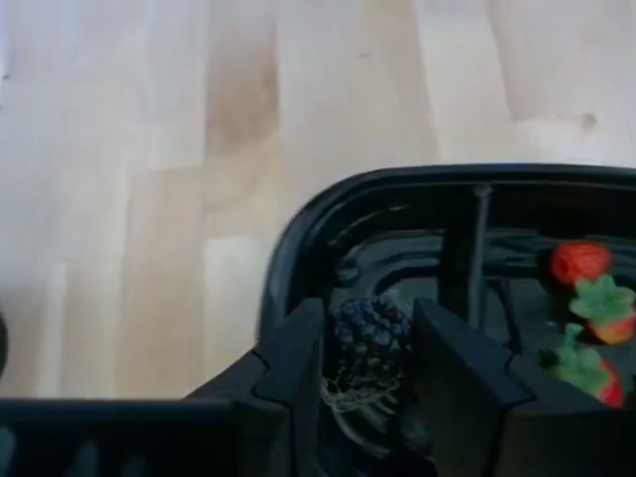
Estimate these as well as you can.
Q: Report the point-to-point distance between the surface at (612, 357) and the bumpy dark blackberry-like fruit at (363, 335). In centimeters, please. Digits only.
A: 17.6
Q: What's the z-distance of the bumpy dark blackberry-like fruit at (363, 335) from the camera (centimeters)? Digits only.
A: 9.7
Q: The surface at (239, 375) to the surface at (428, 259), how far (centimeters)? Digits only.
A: 17.4
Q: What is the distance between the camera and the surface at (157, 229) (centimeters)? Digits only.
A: 25.1
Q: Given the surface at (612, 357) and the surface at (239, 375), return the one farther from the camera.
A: surface at (612, 357)
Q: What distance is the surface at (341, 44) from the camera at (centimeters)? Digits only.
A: 27.5
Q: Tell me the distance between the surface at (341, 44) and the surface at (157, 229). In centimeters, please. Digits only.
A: 16.3
